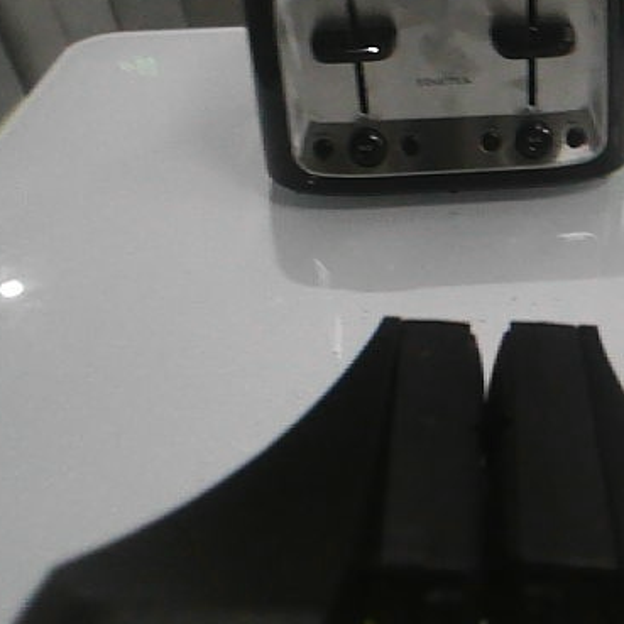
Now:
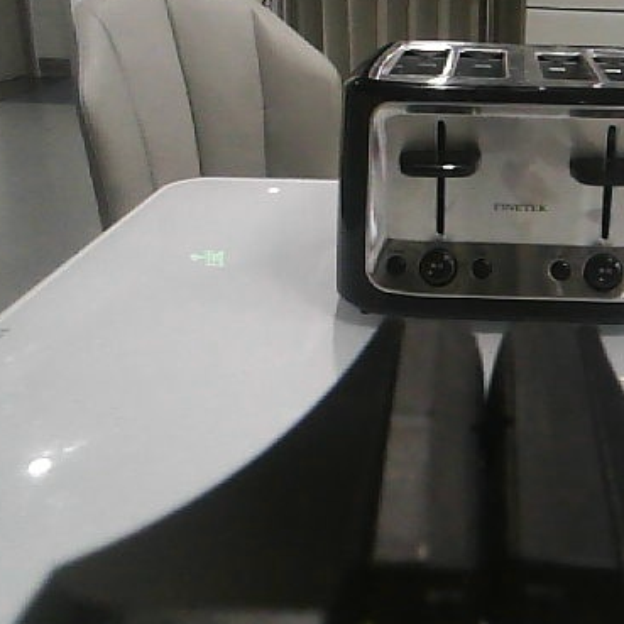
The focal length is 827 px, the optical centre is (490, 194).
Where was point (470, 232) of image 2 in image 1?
[396, 110]
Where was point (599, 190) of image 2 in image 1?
[522, 60]
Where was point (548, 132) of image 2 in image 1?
[465, 2]
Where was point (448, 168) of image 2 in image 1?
[364, 51]
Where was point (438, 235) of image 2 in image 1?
[363, 115]
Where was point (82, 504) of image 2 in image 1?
[41, 437]
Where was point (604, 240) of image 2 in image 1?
[532, 108]
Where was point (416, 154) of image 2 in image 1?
[328, 36]
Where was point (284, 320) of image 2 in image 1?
[217, 208]
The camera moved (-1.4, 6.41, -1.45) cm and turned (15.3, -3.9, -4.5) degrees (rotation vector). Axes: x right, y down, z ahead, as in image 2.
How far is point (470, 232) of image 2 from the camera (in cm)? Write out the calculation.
In image 1: (396, 110)
Lens distortion: small
Corrected for the turn = (396, 110) rotated by (-15.3, 3.9, 4.5) degrees = (451, 327)
Shift in y = 327 - 232 = 95 px
Pixels from centre = 327 - 194 = 133 px
Depth = (focal length · move down - pixels from centre · move ahead) / shift = (827 · 6.41 - 133 · (-1.45)) / 95 = (5301.07 - (-192.85)) / 95 = 5493.92 / 95 = 57.8 cm
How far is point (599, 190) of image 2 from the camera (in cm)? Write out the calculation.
In image 1: (522, 60)
Lens distortion: small
Corrected for the turn = (522, 60) rotated by (-15.3, 3.9, 4.5) degrees = (580, 287)
Shift in y = 287 - 190 = 97 px
Pixels from centre = 287 - 194 = 93 px
Depth = (focal length · move down - pixels from centre · move ahead) / shift = (827 · 6.41 - 93 · (-1.45)) / 97 = (5301.07 - (-134.85)) / 97 = 5435.92 / 97 = 56.0 cm
